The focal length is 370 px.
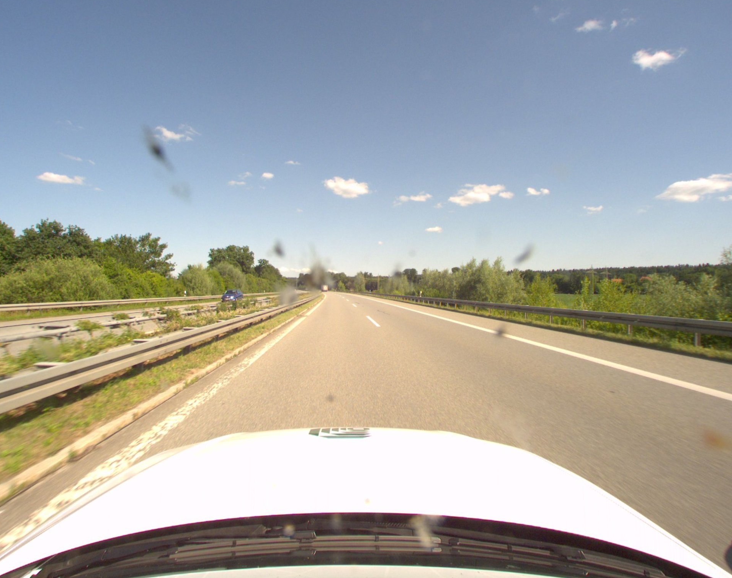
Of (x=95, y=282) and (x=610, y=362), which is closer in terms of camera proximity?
(x=610, y=362)

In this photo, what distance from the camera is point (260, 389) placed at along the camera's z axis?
5643mm

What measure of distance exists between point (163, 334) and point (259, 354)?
2.29 m

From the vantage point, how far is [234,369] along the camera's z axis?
702cm

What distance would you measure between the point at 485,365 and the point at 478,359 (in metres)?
0.73

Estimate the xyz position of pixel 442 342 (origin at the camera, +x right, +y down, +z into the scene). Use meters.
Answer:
(2.10, 1.49, 10.69)

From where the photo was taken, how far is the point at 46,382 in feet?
11.8

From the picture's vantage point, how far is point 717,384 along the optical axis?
20.1 ft

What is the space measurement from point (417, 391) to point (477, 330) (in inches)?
337

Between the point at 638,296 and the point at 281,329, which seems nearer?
the point at 281,329

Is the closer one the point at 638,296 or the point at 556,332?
the point at 556,332

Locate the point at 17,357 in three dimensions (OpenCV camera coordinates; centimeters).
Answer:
(-414, 80, 406)

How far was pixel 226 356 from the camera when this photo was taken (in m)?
8.10

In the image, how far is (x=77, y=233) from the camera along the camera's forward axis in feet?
143

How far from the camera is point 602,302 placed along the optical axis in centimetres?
2322

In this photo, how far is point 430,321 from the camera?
56.5 ft

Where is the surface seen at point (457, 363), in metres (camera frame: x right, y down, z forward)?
(1.82, 1.49, 7.78)

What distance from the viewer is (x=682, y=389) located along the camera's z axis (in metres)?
5.83

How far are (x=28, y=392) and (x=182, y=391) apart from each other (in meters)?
2.25

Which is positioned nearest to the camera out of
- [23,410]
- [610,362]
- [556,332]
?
[23,410]

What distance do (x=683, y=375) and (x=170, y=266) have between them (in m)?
70.0

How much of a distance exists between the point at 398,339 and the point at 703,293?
38.4 ft

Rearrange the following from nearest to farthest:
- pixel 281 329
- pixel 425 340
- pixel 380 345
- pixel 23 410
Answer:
pixel 23 410 < pixel 380 345 < pixel 425 340 < pixel 281 329
